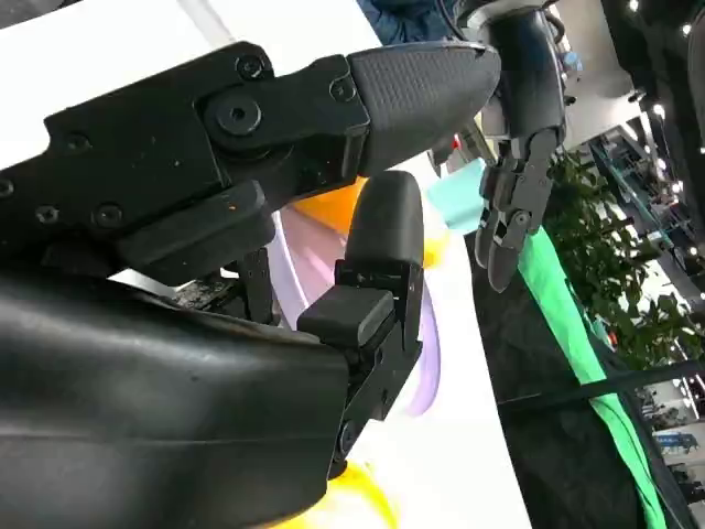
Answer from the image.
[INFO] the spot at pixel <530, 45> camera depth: 9.9 inches
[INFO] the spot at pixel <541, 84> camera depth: 10.0 inches
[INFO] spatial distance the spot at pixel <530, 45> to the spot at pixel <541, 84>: 0.9 inches
